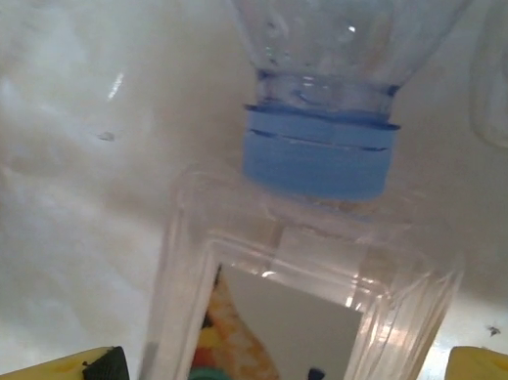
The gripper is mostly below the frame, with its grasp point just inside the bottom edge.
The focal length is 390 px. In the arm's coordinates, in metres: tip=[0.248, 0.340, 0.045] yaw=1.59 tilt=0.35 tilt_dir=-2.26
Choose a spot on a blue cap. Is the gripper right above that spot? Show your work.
Blue cap: pixel (318, 158)
Spot straight below the gripper: (315, 304)
Error right in the image ≈ 0.008 m
Error up in the image ≈ 0.051 m
Image right, in the arm's axes = (cos(yaw), sin(yaw)) = (cos(1.59), sin(1.59)) = (-0.019, 1.000)
Image up, in the arm's axes = (-sin(yaw), cos(yaw)) = (-1.000, -0.019)
Move = error right · image right + error up · image up = 0.008 · (-0.019, 1.000) + 0.051 · (-1.000, -0.019) = (-0.051, 0.007) m
New position = tip + move = (0.248, 0.340) + (-0.051, 0.007) = (0.197, 0.347) m
Distance to move = √((-0.051)² + 0.007²) = 0.051 m
Lined up (within 0.02 m)? 0.051 ≥ 0.02, so no
